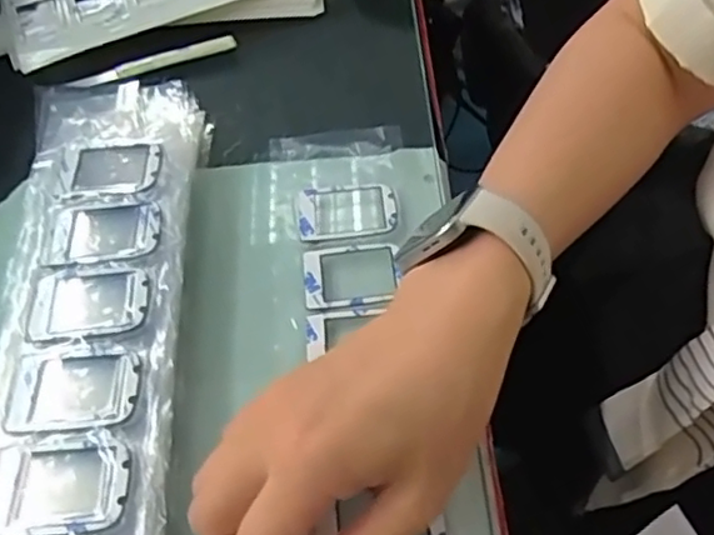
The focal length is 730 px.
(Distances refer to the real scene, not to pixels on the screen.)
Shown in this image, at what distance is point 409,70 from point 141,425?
334 millimetres

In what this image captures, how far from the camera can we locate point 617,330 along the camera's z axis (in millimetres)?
459

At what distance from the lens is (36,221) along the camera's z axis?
0.354 metres

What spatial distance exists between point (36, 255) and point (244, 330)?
103 mm

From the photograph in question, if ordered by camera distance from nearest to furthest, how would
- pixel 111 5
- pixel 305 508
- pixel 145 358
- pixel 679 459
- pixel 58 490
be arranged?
pixel 305 508 < pixel 58 490 < pixel 145 358 < pixel 679 459 < pixel 111 5

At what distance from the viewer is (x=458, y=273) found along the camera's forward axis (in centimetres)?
27.3

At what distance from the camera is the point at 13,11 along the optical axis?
485 mm

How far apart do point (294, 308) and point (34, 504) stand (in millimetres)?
144

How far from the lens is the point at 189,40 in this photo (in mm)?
473

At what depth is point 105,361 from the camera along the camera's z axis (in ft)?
0.998

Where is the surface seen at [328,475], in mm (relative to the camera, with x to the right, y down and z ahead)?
(-9, 67, 233)

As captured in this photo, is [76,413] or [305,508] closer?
[305,508]

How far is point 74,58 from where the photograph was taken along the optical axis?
1.528 feet

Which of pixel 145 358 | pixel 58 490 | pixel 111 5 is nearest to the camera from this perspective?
pixel 58 490

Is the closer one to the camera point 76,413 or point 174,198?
point 76,413

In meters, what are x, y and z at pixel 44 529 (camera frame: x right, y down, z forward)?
(-0.115, 0.096, 0.265)

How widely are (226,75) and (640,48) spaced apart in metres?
0.259

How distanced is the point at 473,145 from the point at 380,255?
544 millimetres

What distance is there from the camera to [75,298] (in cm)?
32.4

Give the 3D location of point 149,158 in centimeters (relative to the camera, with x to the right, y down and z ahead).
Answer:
(-10.7, -5.6, 37.3)

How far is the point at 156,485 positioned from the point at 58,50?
1.066 ft

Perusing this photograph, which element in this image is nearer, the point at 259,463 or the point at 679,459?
the point at 259,463

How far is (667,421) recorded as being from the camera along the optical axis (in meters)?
0.337
